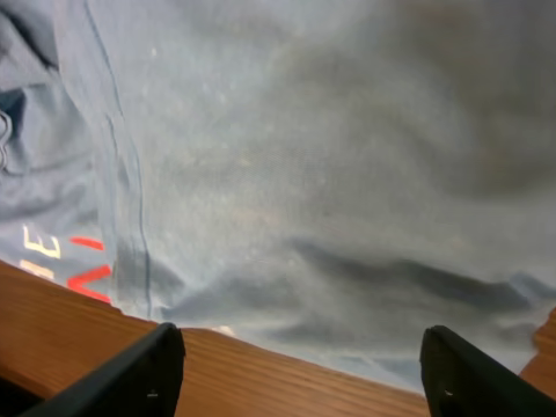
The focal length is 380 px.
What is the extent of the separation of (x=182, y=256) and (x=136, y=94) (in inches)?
3.43

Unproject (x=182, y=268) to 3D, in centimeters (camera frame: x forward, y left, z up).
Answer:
(21.5, 5.3, -3.3)

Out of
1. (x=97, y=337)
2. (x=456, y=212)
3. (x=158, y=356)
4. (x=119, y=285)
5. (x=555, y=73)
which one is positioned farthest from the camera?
(x=97, y=337)

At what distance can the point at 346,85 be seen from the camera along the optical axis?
6.05 inches

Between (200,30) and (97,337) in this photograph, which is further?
(97,337)

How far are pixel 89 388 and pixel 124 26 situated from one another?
15.7 cm

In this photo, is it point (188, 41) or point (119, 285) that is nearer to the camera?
point (188, 41)

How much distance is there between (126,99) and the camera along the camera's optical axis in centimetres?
18.2

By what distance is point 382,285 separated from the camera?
17.8cm

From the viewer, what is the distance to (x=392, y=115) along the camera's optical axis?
151 millimetres

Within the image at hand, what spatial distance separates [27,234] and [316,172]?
21.6cm

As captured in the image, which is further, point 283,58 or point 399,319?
point 399,319

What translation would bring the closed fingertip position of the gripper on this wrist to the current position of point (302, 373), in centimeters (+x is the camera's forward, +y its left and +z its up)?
(13.6, -1.0, -6.7)

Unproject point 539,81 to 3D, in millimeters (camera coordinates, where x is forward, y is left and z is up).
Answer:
(127, -93, 45)

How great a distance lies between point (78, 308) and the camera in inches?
11.63

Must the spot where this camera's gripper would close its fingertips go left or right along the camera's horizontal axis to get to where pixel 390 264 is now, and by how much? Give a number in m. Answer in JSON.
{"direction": "right", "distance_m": 0.048}

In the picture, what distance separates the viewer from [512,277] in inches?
6.19

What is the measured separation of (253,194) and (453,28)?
109 mm

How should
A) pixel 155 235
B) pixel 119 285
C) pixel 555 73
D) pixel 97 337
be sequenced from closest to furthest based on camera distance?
pixel 555 73 < pixel 155 235 < pixel 119 285 < pixel 97 337

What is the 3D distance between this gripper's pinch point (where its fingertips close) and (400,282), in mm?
96

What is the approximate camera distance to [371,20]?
5.55 inches

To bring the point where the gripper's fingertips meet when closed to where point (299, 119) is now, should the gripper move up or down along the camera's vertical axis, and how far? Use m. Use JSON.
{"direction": "up", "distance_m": 0.073}

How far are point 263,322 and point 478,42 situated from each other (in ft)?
0.533

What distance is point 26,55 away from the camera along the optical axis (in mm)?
207

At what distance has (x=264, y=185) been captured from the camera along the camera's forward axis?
0.591ft

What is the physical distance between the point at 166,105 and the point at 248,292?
103 millimetres

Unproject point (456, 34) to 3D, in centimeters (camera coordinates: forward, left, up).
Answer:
(13.2, -6.5, 6.3)
